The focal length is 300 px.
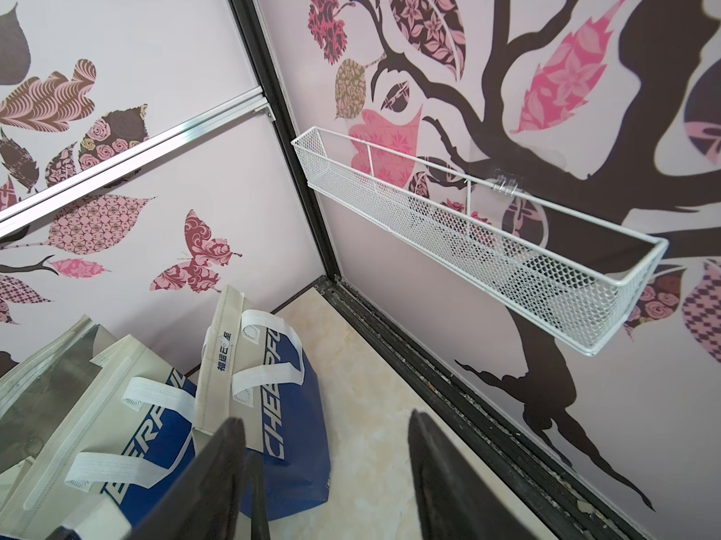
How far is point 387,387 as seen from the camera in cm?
55.0

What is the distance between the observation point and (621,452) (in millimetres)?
372

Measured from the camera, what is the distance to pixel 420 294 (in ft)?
1.77

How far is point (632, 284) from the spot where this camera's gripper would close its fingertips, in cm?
22.6

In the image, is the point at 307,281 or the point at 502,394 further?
the point at 307,281

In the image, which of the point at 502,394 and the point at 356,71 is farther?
the point at 502,394

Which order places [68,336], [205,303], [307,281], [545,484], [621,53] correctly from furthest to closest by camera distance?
[307,281]
[205,303]
[545,484]
[68,336]
[621,53]

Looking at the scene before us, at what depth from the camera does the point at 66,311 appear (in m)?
0.49

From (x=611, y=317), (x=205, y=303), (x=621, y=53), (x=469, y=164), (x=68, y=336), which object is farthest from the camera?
(x=205, y=303)

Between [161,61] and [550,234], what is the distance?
57.0cm

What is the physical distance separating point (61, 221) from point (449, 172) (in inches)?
23.15

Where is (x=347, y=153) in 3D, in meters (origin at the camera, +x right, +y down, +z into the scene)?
(-0.024, -0.169, 0.465)

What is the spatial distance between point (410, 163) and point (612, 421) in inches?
13.20

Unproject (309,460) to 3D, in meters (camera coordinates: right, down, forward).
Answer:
(-0.071, 0.234, 0.404)

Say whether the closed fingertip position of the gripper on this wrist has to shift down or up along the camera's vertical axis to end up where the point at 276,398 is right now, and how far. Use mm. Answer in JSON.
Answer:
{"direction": "down", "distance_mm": 106}

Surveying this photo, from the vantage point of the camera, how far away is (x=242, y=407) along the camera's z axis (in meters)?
0.34

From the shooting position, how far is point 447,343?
1.826 ft

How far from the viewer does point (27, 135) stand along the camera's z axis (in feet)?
1.22

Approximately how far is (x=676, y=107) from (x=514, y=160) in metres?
0.10

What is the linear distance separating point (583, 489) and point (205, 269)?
703mm

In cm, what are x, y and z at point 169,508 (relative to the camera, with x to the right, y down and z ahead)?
(-3.9, 4.5, 5.8)

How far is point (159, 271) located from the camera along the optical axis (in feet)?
1.84

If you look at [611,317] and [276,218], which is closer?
[611,317]

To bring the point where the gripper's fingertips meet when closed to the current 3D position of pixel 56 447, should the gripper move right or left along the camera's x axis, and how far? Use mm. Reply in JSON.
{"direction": "left", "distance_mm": 322}

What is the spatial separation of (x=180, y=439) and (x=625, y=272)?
52.3cm

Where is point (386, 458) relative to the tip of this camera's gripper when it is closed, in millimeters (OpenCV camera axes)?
(47, 216, 376)

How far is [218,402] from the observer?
311 mm
